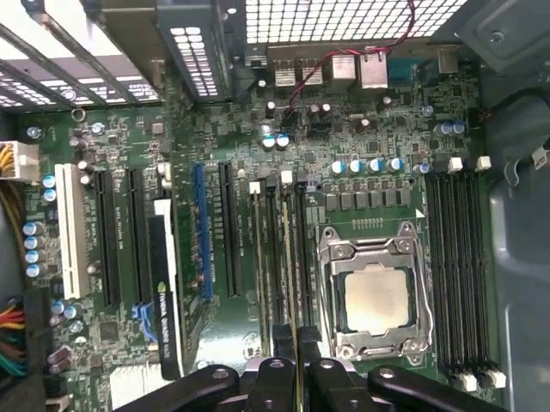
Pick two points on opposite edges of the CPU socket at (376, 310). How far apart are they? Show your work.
True size: about 8.3 cm
Edge pixels: (372, 238), (379, 356)
Apparent size = sqrt((379 - 372)^2 + (356 - 238)^2) = 118 px
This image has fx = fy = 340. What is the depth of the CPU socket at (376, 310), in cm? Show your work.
Distance = focal length * true size / apparent size = 340 * 8.3 / 118 = 23.9 cm
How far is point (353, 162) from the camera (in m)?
0.230
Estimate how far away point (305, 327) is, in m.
0.158
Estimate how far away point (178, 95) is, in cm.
18.0
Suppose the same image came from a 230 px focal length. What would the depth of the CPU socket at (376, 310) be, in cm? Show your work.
Distance = focal length * true size / apparent size = 230 * 8.3 / 118 = 16.2 cm
